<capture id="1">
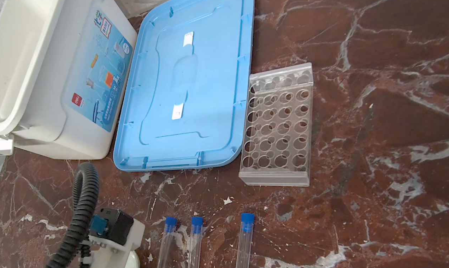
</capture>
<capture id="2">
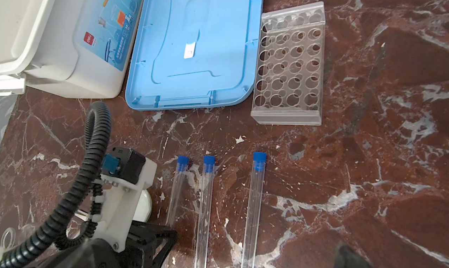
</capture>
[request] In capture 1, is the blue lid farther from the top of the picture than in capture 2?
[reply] Yes.
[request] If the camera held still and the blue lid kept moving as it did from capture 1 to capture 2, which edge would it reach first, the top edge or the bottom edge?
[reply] The top edge.
